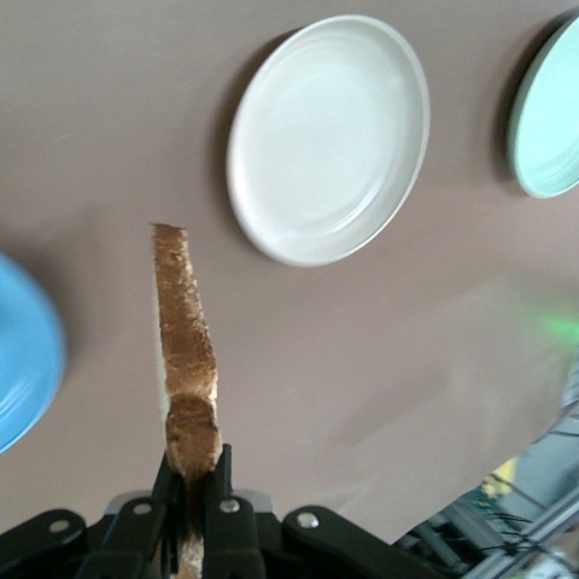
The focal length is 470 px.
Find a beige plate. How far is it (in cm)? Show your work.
Location: (327, 139)
Endpoints: (270, 256), (386, 24)
Apparent size = sqrt((386 - 270)**2 + (256 - 24)**2) = 259 px
Real size ~ 20.3 cm
Depth = focal length * real size / apparent size = 470 * 20.3 / 259 = 36.8 cm
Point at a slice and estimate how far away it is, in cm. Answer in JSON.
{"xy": [182, 350], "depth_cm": 15.1}
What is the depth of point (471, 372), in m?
0.70
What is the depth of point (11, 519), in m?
0.43
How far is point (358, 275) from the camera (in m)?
0.50
